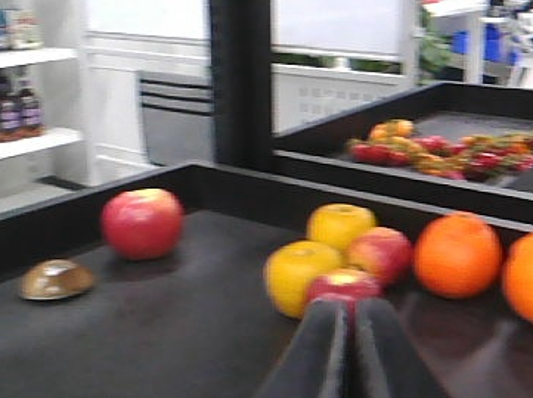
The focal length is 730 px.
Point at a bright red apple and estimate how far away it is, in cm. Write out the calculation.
Location: (383, 252)
Edges: (356, 238), (407, 267)
Span in pixels = sqrt((407 - 356)**2 + (267 - 238)**2) = 59 px
Actual span ~ 6.7 cm
Depth = focal length * actual span / span in pixels = 730 * 6.7 / 59 = 82.9 cm
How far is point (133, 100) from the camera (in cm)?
240.6
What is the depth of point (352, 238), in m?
0.864
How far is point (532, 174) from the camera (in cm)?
112.9
